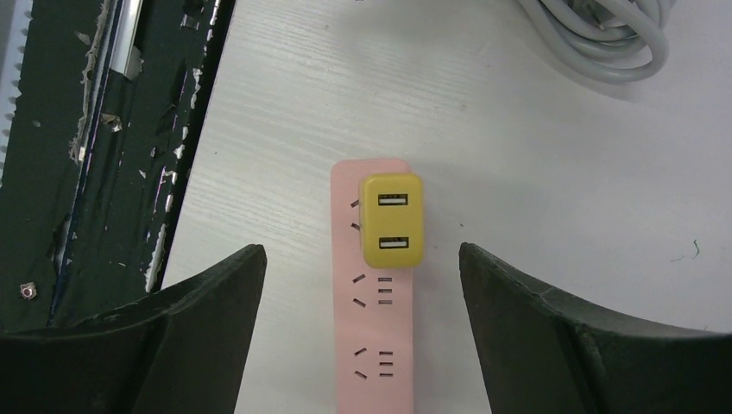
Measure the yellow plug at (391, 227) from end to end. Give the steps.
Real size ≈ 3.9 cm
Opposite edges: (390, 173), (393, 267)
Size in the image = √((393 - 390)² + (267 - 173)²) = 94 px
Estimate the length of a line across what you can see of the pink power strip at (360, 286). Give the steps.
Real size ≈ 4.3 cm
Opposite edges: (333, 287), (412, 286)
Size in the image = √((412 - 333)² + (287 - 286)²) = 79 px
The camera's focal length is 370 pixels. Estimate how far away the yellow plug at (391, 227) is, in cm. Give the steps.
Distance = focal length × real size / size in the image = 370 × 3.9 / 94 = 15.4 cm
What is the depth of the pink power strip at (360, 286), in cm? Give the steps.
Distance = focal length × real size / size in the image = 370 × 4.3 / 79 = 20.1 cm
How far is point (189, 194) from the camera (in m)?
0.237
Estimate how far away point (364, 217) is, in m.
0.155
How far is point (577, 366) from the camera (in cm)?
6.6
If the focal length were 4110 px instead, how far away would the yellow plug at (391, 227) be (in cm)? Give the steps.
Distance = focal length × real size / size in the image = 4110 × 3.9 / 94 = 170.5 cm
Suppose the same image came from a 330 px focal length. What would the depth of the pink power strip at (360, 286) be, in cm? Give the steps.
Distance = focal length × real size / size in the image = 330 × 4.3 / 79 = 18.0 cm
